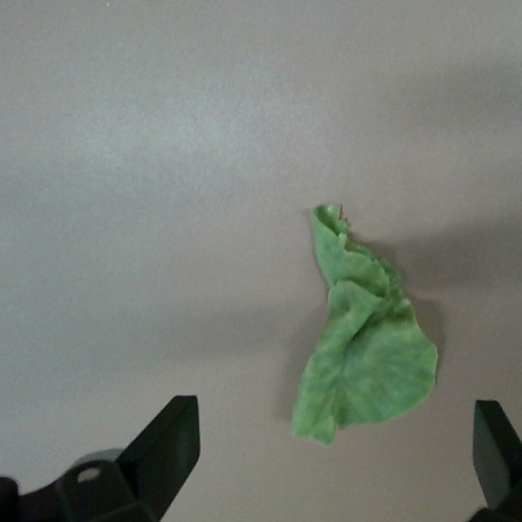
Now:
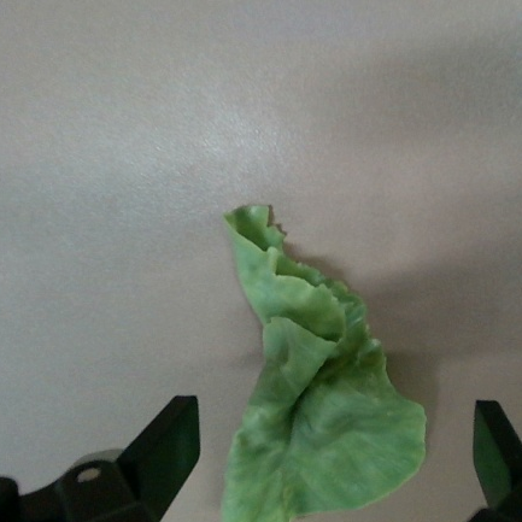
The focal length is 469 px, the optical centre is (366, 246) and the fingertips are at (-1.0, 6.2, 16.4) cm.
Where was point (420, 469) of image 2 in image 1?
[430, 394]
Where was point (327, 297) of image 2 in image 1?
[378, 268]
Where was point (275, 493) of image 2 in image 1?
[329, 405]
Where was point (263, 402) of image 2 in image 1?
[331, 336]
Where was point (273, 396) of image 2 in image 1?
[337, 332]
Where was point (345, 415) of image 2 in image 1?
[384, 349]
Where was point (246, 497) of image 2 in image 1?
[312, 403]
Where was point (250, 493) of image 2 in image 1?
[315, 401]
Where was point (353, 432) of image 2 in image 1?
[386, 364]
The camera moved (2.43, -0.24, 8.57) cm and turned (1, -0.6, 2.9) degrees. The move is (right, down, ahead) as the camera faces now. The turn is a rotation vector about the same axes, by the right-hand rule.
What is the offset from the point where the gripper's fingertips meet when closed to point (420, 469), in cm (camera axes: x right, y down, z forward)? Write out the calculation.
Match in image 1: (430, 394)
Lens distortion: small
With the camera's turn undone = (430, 394) rotated by (-1, 0.6, -2.9) degrees = (443, 400)
Parallax in y = 400 − 469 = -69 px
Pixels from centre = 400 − 246 = 154 px
Depth = (focal length × move down − pixels from centre × move ahead) ÷ parallax = (469 × (-0.24) − 154 × 8.57) ÷ (-69) = (-112.56 − 1319.78) ÷ (-69) = -1432.34 ÷ (-69) = 20.8 cm
Right of the camera = (x − centre x) × depth ÷ focal length = (420 − 366) × 20.8 ÷ 469 = 2.4 cm
Down from the camera = (y − centre y) × depth ÷ focal length = (469 − 246) × 20.8 ÷ 469 = 9.9 cm
Offset = (right, down, depth) − fingertips = (2.4, 9.9, 20.8) − (-1.0, 6.2, 16.4) = (3.4, 3.7, 4.4) cm
Between the fingers? no
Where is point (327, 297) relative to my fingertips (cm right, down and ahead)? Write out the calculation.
Match in image 1: (378, 268)
Lens distortion: small
With the camera's turn undone = (378, 268) rotated by (-1, 0.6, -2.9) degrees = (384, 275)
Parallax in x = 384 − 327 = 57 px
Pixels from centre = 384 − 366 = 18 px
Depth = (focal length × move right − pixels from centre × move ahead) ÷ parallax = (469 × 2.43 − 18 × 8.57) ÷ 57 = (1139.67 − 154.26) ÷ 57 = 985.41 ÷ 57 = 17.3 cm
Right of the camera = (x − centre x) × depth ÷ focal length = (327 − 366) × 17.3 ÷ 469 = -1.4 cm
Down from the camera = (y − centre y) × depth ÷ focal length = (297 − 246) × 17.3 ÷ 469 = 1.9 cm
Offset = (right, down, depth) − fingertips = (-1.4, 1.9, 17.3) − (-1.0, 6.2, 16.4) = (-0.4, -4.3, 0.9) cm
Between the fingers? no
